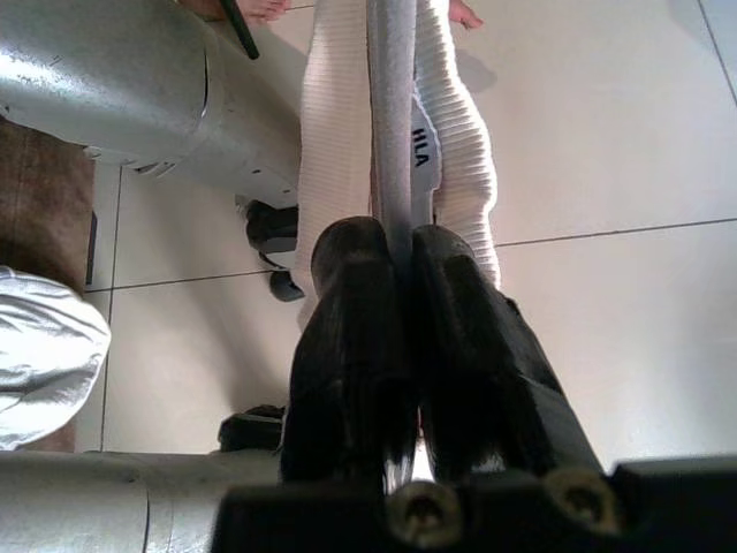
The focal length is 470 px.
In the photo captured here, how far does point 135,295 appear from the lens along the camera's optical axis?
81.1 centimetres

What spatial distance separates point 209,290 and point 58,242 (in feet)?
0.795

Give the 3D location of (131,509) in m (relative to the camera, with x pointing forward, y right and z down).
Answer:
(0.216, -0.112, 0.112)

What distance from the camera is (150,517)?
0.221 metres

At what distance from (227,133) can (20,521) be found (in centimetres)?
21.8

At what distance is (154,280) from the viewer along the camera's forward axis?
81.6 centimetres

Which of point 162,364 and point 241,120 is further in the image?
point 162,364

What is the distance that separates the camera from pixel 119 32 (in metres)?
0.211

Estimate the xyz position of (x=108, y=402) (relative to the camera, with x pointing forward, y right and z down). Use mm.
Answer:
(752, -428, 214)

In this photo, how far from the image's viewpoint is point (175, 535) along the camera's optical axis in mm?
227

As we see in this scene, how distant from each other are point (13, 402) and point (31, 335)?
0.285ft

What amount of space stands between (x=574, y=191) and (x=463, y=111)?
2.480ft

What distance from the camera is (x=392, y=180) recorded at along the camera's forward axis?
0.083 m

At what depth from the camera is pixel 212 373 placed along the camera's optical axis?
2.467 ft

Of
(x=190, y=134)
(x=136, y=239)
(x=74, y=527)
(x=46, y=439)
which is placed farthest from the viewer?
(x=136, y=239)

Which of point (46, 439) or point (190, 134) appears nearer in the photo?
point (190, 134)

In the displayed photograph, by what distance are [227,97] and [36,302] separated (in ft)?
1.728

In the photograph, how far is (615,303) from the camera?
0.727 metres

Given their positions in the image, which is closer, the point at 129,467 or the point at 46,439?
the point at 129,467

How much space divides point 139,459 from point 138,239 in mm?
691

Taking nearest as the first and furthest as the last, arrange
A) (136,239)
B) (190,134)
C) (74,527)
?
(74,527) → (190,134) → (136,239)

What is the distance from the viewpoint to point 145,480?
0.234 m

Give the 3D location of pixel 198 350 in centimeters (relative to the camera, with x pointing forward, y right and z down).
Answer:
(77.4, -28.8, 13.3)
